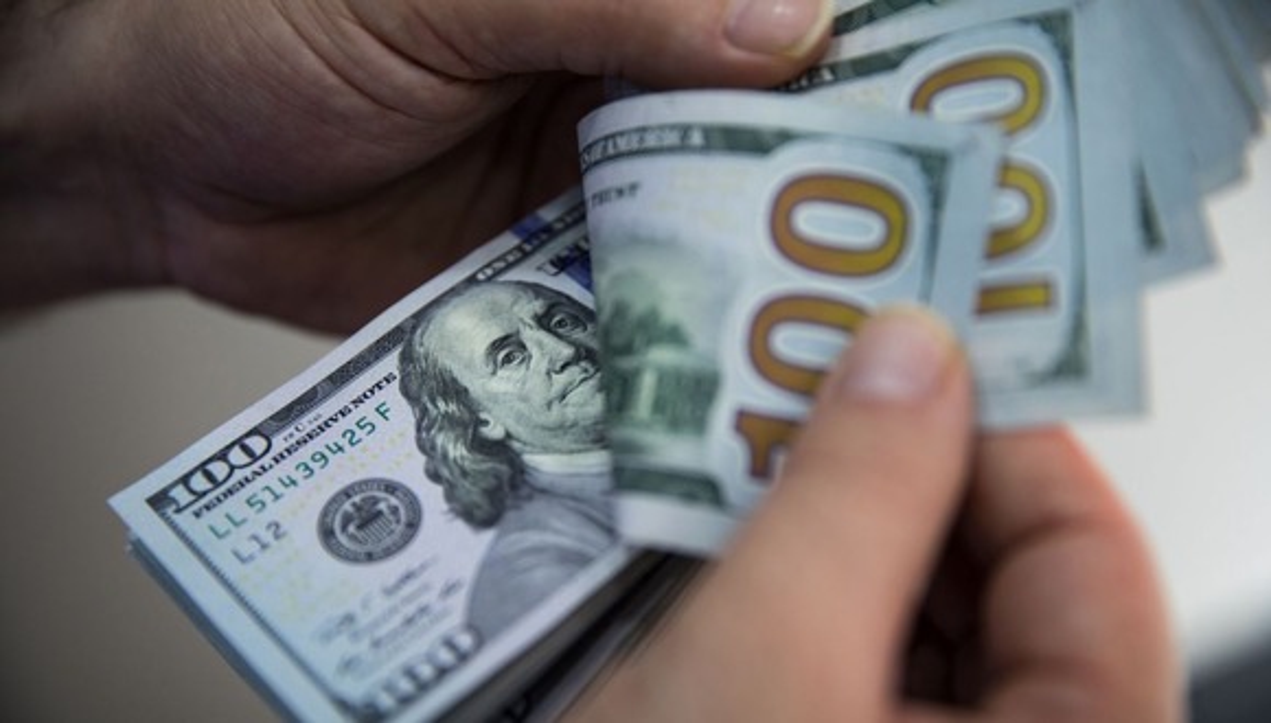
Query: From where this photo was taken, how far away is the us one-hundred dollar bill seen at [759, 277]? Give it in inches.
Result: 10.6 inches.
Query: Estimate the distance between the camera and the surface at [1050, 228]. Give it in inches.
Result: 10.5 inches.
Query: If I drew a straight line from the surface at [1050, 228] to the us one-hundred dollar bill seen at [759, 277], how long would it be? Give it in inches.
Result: 1.8 inches.
